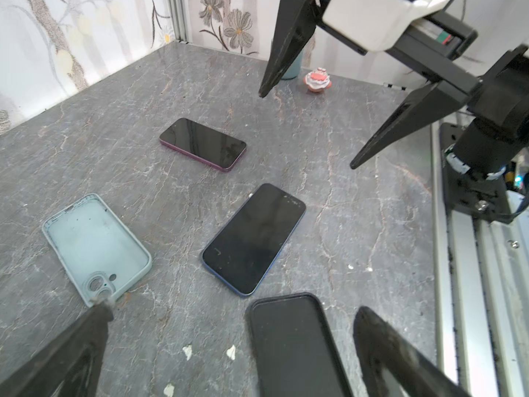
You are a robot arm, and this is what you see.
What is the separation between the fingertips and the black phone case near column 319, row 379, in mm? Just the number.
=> 187
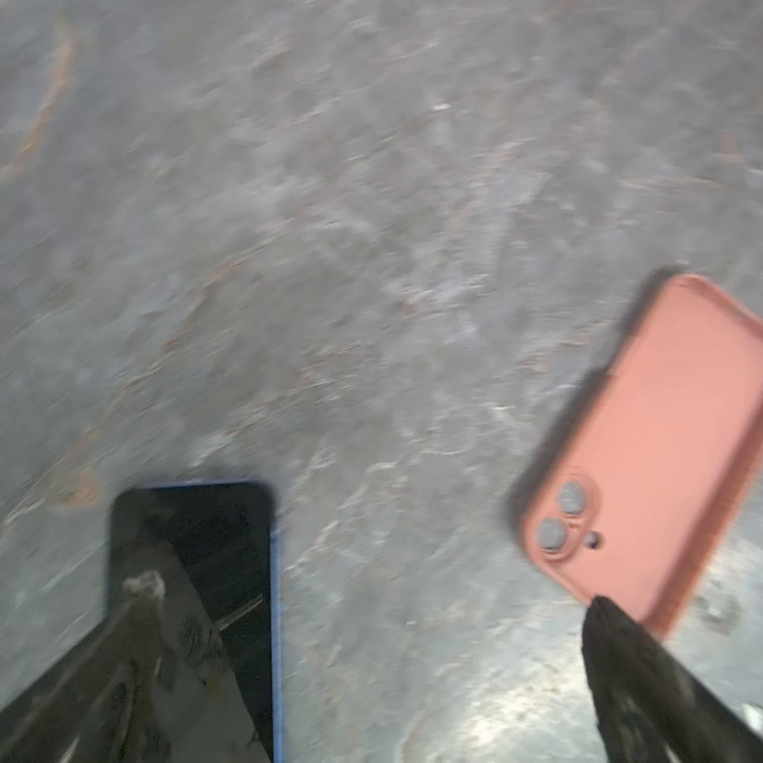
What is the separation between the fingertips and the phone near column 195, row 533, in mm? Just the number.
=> 126
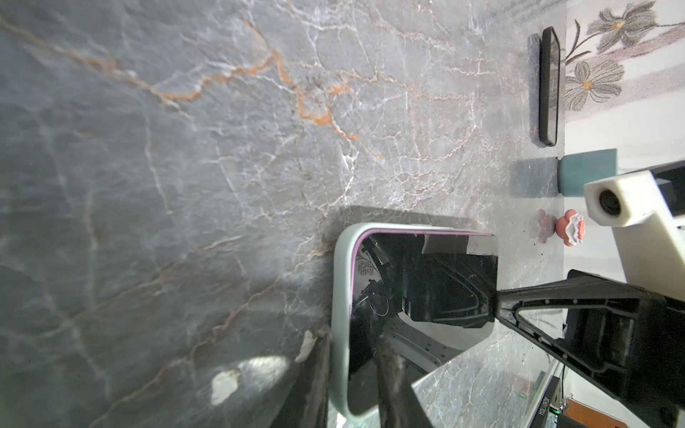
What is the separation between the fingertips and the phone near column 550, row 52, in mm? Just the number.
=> 449
